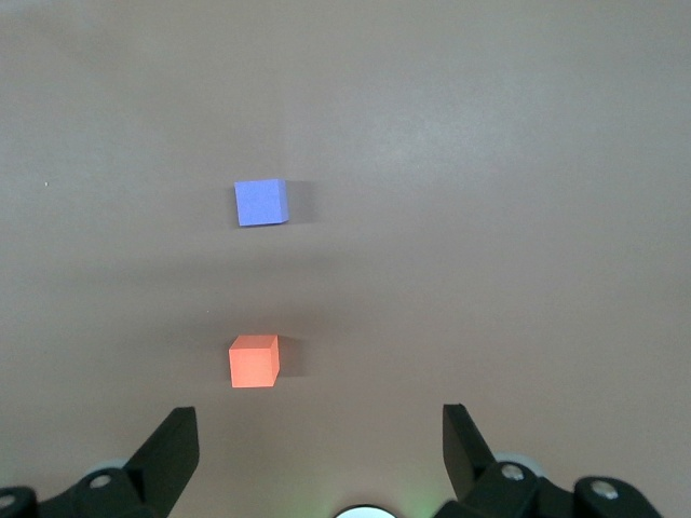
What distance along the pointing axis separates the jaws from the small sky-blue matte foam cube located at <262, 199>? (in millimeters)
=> 420 millimeters.
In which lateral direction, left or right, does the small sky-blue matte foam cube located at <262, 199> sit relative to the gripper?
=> Left.
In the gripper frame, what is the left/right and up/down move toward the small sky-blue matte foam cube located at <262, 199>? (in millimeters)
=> Left: 101 millimeters / up: 96 millimeters.
